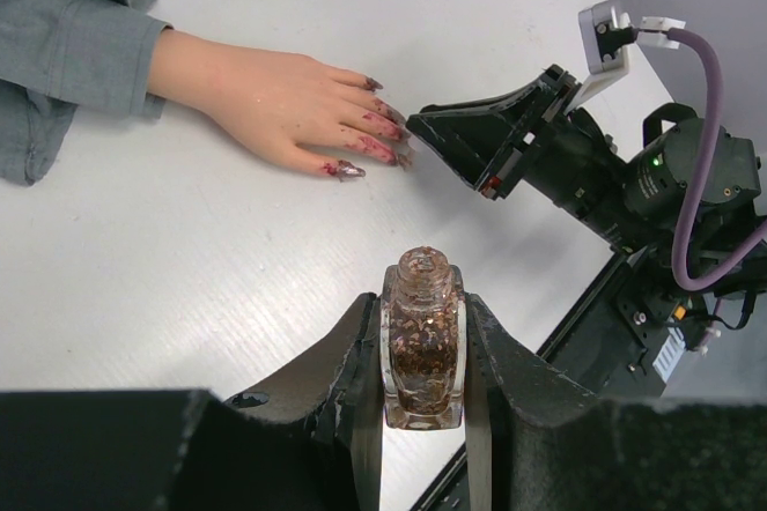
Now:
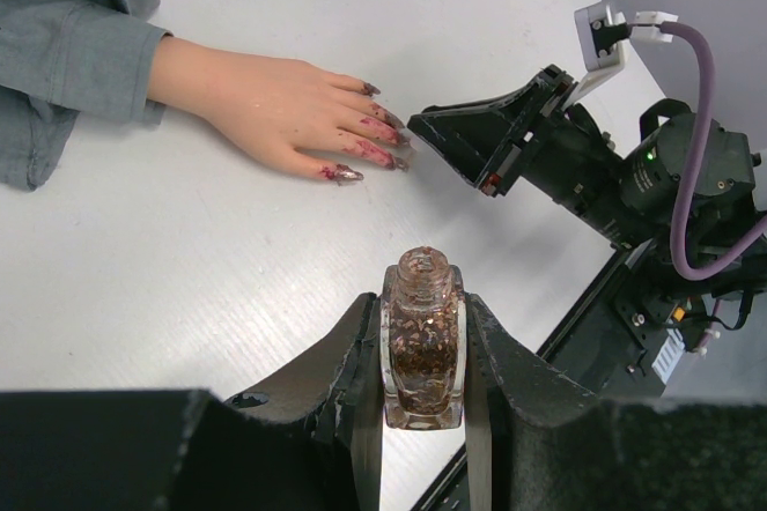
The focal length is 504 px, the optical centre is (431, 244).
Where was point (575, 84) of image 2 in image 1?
[578, 86]
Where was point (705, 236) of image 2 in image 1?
[707, 241]
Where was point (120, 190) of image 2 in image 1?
[120, 185]
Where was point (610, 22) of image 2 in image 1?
[615, 25]
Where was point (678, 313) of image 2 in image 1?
[679, 312]
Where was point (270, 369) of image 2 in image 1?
[270, 367]
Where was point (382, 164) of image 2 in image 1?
[384, 160]
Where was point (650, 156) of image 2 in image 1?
[656, 162]
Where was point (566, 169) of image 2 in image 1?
[567, 172]
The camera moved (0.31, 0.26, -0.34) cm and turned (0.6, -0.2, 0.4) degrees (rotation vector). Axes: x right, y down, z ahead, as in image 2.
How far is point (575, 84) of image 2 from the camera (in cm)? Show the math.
Same point in image 1: (578, 86)
Lens distortion: small
With the camera's turn undone = (578, 86) rotated by (-0.6, 0.2, -0.4) degrees = (578, 91)
Parallax in y = 91 - 84 = 7 px, too small to triangulate
Depth ~ 37.2 cm
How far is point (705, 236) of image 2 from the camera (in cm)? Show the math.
Same point in image 1: (707, 241)
Lens distortion: small
With the camera's turn undone = (707, 241) rotated by (-0.6, 0.2, -0.4) degrees = (709, 244)
Parallax in y = 244 - 236 = 8 px, too small to triangulate
Depth ~ 37.3 cm
